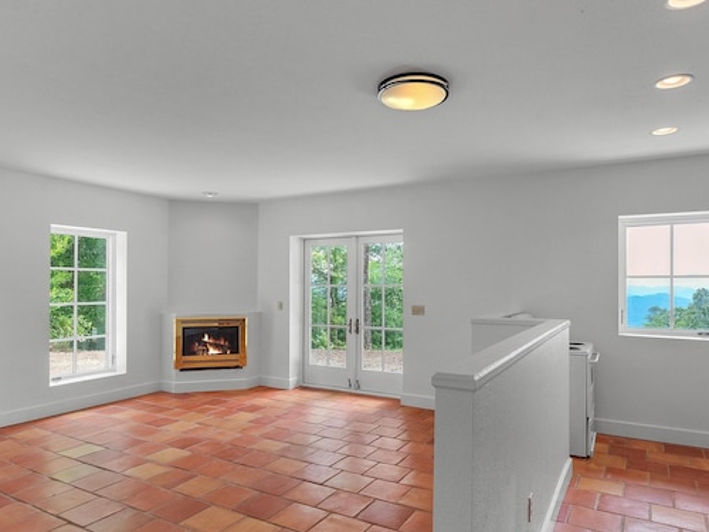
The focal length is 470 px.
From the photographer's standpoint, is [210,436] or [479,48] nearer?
[479,48]

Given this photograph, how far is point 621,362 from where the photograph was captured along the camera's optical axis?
408 centimetres

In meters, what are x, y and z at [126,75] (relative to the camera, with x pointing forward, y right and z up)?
(2.52, -1.18, 0.98)

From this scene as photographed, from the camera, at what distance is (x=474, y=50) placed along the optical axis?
7.20ft

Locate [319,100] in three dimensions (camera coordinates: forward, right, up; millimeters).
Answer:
(2823, -202, 979)

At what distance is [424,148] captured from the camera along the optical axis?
3775 millimetres

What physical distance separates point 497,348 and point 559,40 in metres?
1.40

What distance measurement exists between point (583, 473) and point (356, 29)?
322cm

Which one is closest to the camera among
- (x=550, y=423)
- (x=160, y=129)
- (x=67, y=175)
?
(x=550, y=423)

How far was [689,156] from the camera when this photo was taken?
12.7 ft

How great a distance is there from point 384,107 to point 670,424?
11.7 ft

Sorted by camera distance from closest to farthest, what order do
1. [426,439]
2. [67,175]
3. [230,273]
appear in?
[426,439] → [67,175] → [230,273]

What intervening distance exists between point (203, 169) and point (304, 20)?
2.81 metres

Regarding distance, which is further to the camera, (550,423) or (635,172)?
(635,172)

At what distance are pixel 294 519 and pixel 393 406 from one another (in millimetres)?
2636

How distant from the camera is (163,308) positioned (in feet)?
20.0

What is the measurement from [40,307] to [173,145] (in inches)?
96.9

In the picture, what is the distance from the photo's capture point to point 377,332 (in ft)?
18.5

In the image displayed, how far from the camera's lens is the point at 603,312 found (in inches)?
165

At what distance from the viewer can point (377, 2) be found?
6.03ft

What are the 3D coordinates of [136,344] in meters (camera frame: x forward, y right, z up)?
(5.75, -2.63, -0.95)

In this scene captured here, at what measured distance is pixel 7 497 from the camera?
300cm
